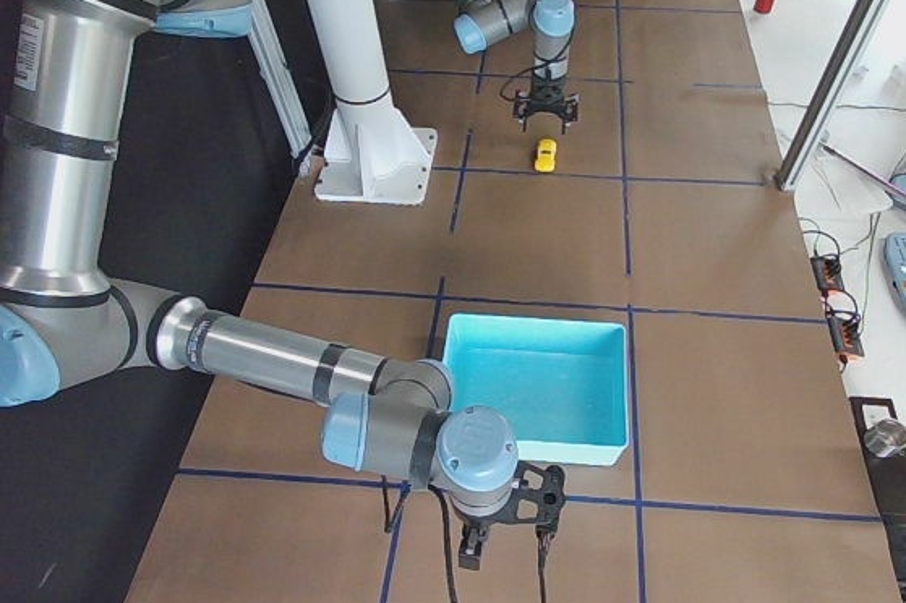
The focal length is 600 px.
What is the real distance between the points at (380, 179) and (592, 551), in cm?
96.5
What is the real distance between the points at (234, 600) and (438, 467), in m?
0.577
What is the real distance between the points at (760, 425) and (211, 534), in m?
0.963
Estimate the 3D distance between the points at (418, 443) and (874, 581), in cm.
80.0
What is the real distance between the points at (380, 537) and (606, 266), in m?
0.712
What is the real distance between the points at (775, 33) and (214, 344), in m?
2.078
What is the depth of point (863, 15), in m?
1.102
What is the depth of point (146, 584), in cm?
93.4
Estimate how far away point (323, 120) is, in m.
1.392
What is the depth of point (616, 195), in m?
1.429
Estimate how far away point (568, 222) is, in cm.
138.5
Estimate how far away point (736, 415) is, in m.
1.102
